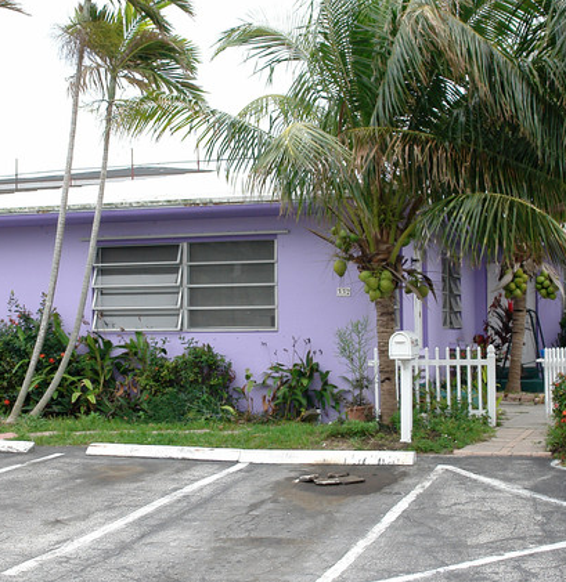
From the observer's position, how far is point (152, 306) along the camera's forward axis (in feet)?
49.2

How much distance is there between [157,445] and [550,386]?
5.55m

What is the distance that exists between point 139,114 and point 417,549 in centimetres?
669

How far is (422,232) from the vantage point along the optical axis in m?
11.0

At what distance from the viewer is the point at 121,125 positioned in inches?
512

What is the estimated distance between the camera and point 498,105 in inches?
409

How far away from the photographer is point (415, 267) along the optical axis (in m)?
14.8

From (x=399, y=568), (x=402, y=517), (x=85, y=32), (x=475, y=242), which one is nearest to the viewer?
(x=399, y=568)

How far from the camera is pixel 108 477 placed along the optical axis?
34.5 feet

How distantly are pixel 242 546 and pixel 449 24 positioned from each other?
534 cm

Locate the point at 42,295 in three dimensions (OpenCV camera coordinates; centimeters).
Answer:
(-363, 6, 1532)

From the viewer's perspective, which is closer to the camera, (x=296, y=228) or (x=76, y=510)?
(x=76, y=510)

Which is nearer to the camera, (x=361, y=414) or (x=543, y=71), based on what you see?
(x=543, y=71)

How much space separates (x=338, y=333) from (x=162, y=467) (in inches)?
148

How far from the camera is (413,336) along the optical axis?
38.7 ft

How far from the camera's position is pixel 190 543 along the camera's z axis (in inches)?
310

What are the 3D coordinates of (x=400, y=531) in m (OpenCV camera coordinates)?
(0.92, 1.89, 8.17)

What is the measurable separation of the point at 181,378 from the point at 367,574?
7402 millimetres

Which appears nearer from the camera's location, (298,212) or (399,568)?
(399,568)

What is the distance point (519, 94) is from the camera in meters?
10.2

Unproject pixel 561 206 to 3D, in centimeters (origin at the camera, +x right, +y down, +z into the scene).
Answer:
(295, -90, 1117)

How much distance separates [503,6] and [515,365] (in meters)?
8.54

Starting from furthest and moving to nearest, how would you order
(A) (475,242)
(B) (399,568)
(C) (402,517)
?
(A) (475,242), (C) (402,517), (B) (399,568)
